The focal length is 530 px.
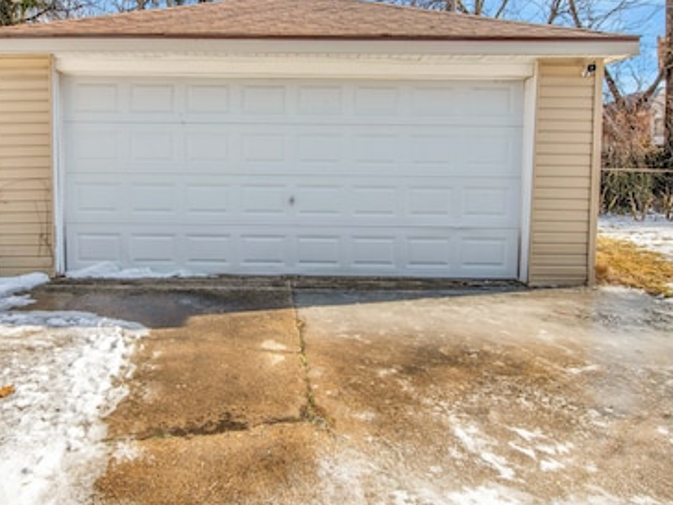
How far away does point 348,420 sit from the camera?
109 inches

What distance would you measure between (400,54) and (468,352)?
9.29 feet

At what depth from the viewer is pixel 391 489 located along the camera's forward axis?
2.24 metres

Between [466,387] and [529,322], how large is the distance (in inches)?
61.1

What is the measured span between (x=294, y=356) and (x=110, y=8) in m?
13.3

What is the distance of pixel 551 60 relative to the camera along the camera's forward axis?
17.6 ft

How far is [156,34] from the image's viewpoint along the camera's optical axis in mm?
4633

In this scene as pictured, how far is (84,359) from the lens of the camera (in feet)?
10.8

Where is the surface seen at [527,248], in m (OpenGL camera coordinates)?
(1.98, 0.07, -5.78)

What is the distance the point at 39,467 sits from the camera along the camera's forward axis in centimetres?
218

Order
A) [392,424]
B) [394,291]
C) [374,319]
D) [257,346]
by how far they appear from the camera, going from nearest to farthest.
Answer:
[392,424] → [257,346] → [374,319] → [394,291]

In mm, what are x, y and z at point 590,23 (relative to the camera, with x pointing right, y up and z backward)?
(6442, 5902, -13594)

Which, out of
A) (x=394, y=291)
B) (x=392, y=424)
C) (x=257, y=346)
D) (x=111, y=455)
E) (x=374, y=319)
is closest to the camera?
(x=111, y=455)

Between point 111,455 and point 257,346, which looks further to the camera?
point 257,346

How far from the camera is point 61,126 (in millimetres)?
5107

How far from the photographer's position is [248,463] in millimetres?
2353

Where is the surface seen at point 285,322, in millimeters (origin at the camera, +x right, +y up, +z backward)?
(-424, -548, -4278)

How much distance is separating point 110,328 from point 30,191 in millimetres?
2245

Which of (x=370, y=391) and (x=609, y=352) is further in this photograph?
(x=609, y=352)

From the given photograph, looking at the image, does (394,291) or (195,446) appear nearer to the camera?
(195,446)

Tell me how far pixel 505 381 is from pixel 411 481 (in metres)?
1.30

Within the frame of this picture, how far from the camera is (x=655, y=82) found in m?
13.4

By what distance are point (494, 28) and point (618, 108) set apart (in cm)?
1015
